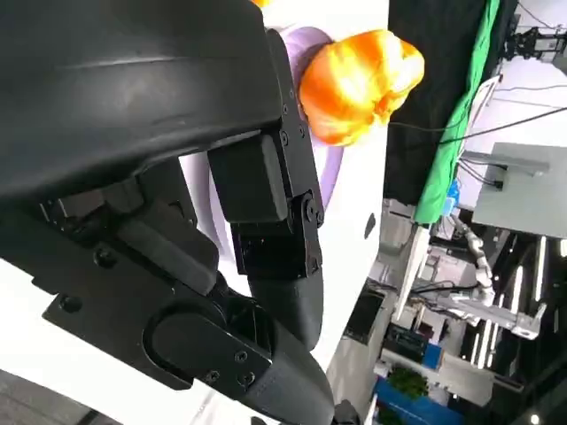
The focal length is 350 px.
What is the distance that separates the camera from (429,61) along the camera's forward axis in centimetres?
76.0

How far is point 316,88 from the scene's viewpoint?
0.246 m

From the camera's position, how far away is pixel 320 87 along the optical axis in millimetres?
244

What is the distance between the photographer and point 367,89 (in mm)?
237

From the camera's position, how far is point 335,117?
9.98 inches

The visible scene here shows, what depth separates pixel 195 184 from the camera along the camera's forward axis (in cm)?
20.8

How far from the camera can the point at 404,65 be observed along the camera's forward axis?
9.17 inches

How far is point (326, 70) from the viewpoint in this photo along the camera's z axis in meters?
0.238
